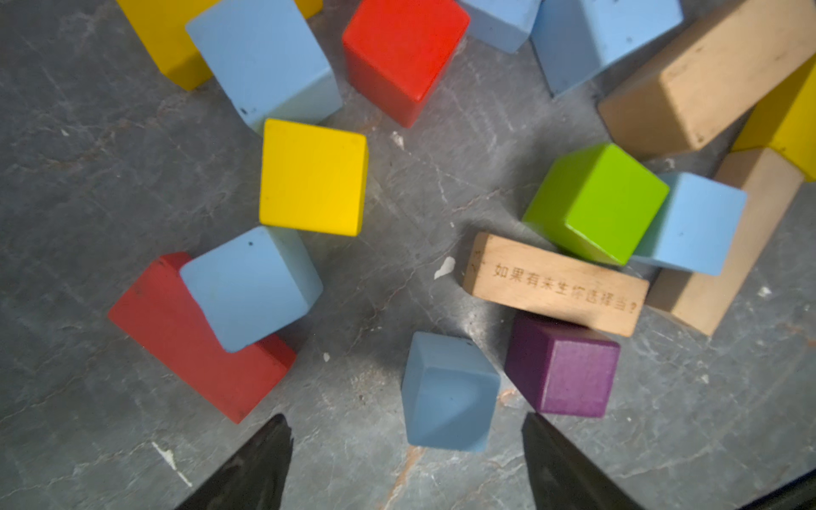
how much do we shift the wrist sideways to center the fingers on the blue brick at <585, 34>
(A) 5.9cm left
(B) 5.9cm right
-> B
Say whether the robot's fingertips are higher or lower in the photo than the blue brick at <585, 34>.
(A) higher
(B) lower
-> B
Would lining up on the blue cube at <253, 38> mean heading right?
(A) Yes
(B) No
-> B
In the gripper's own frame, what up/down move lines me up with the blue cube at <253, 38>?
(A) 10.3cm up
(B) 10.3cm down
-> A
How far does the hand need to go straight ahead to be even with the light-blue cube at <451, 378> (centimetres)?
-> 1.0cm
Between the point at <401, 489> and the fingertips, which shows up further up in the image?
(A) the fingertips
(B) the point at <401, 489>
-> A
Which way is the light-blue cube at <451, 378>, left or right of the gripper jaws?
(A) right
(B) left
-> A
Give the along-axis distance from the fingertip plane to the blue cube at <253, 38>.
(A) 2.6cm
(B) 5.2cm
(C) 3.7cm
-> C
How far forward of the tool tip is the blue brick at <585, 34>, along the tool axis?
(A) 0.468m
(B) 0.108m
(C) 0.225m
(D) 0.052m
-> D
